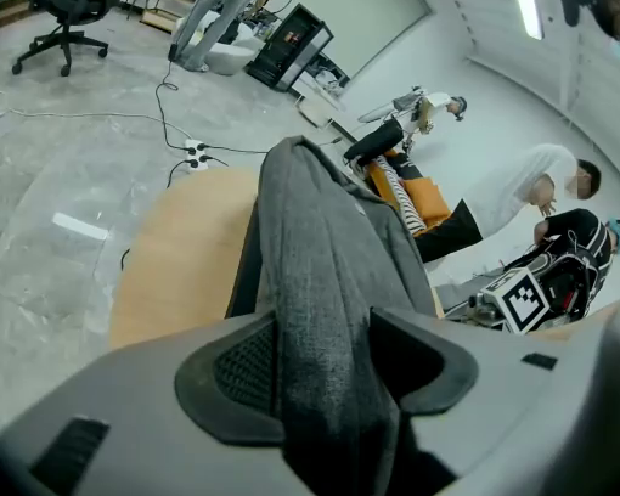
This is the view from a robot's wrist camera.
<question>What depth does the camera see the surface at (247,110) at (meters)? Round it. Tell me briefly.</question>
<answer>Around 1.2 m.</answer>
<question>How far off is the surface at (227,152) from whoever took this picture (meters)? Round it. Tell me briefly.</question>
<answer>Depth: 0.9 m.</answer>
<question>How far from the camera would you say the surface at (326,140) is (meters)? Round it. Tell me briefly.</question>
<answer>The depth is 2.0 m.</answer>
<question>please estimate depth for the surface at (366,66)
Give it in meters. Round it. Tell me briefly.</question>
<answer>The camera is 1.8 m from the surface at (366,66).</answer>
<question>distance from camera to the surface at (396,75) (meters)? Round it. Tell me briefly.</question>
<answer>It's 1.7 m away.</answer>
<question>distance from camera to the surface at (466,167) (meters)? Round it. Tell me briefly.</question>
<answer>I'd say 1.5 m.</answer>
